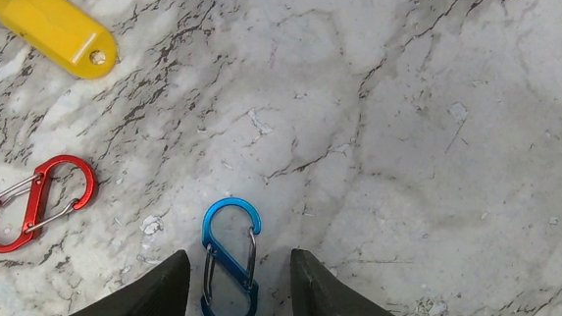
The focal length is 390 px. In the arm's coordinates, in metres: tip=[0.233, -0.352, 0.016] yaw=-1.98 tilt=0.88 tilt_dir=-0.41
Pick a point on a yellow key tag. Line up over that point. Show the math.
Yellow key tag: pixel (54, 26)
Spot straight below the gripper: (240, 258)
Error right in the image ≈ -0.070 m
Error up in the image ≈ 0.088 m
Image right, in the arm's axes = (cos(yaw), sin(yaw)) = (cos(-1.98), sin(-1.98)) = (-0.398, -0.917)
Image up, in the arm's axes = (-sin(yaw), cos(yaw)) = (0.917, -0.398)
Move = error right × image right + error up × image up = -0.070 × (-0.398, -0.917) + 0.088 × (0.917, -0.398) = (0.109, 0.029) m
Target = tip + move = (0.233, -0.352) + (0.109, 0.029) = (0.342, -0.323) m
Length of the move = √(0.109² + 0.029²) = 0.113 m
Already lined up (within 0.02 m)? 0.113 ≥ 0.02, so no
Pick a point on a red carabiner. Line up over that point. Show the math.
Red carabiner: pixel (34, 203)
Spot straight below the gripper: (240, 258)
Error right in the image ≈ -0.078 m
Error up in the image ≈ 0.022 m
Image right, in the arm's axes = (cos(yaw), sin(yaw)) = (cos(-1.98), sin(-1.98)) = (-0.398, -0.917)
Image up, in the arm's axes = (-sin(yaw), cos(yaw)) = (0.917, -0.398)
Move = error right × image right + error up × image up = -0.078 × (-0.398, -0.917) + 0.022 × (0.917, -0.398) = (0.051, 0.063) m
Target = tip + move = (0.233, -0.352) + (0.051, 0.063) = (0.284, -0.289) m
Length of the move = √(0.051² + 0.063²) = 0.081 m
Already lined up (within 0.02 m)? 0.081 ≥ 0.02, so no
